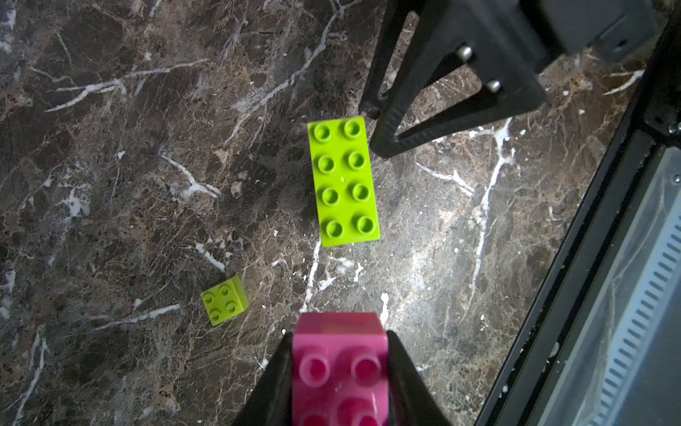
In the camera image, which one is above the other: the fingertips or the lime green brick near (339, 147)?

the lime green brick near (339, 147)

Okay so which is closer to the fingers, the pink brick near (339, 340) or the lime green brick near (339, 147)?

the pink brick

